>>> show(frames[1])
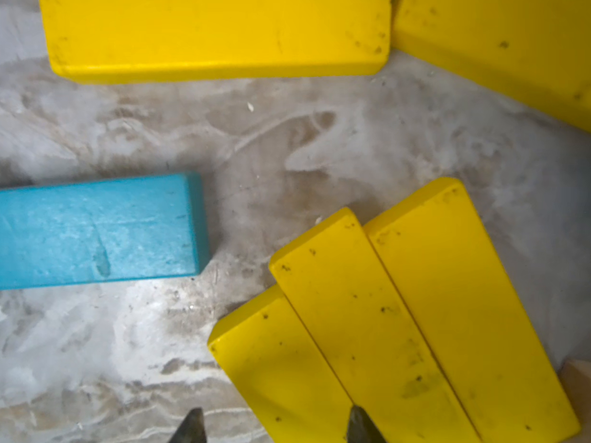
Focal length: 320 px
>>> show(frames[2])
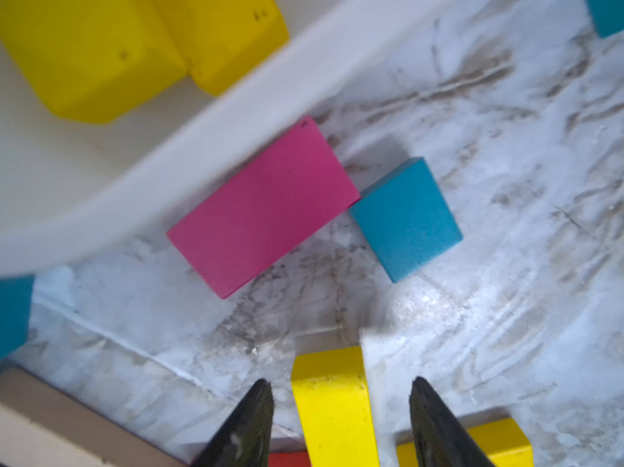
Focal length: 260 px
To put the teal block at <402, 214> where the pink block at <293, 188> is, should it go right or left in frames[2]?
Left
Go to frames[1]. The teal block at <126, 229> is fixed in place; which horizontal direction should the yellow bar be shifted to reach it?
Left
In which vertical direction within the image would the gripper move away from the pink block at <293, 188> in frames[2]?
Down
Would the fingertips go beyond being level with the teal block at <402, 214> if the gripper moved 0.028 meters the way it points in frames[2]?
Yes
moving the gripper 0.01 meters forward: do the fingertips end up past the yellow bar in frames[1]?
No
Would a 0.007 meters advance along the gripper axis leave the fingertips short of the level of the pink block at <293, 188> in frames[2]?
Yes
